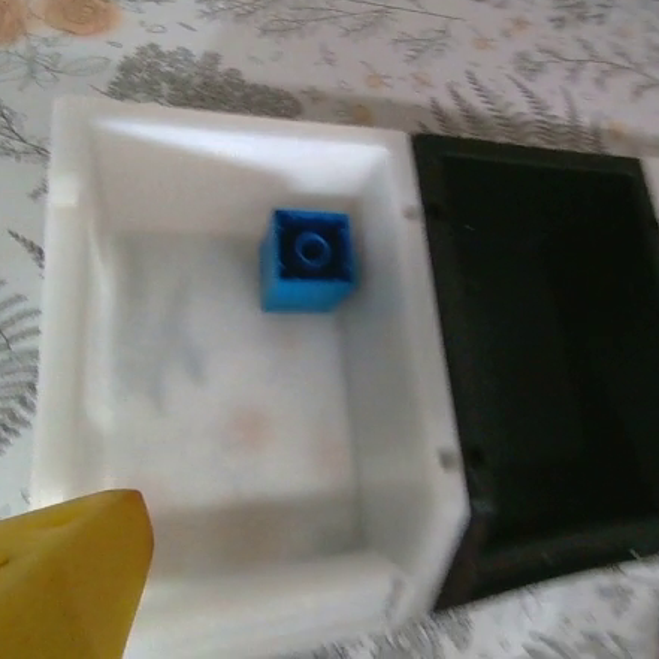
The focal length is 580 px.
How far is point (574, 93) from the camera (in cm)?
39.1
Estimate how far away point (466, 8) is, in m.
0.378
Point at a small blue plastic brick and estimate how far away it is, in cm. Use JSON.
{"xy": [310, 271], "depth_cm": 23.5}
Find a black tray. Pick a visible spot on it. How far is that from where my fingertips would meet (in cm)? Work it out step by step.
Where the fingertips would meet: at (413, 514), depth ≈ 9.4 cm
Black tray: at (585, 420), depth ≈ 29.9 cm
Forward = object depth − fingertip depth = 29.9 − 9.4 = 20.5 cm
Right of the fingertips ≈ 9.2 cm
Down from the fingertips ≈ 2.7 cm
Distance = √(forward² + right² + down²) = √(20.5² + 9.2² + 2.7²) = 22.6 cm
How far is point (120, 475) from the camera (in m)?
0.220
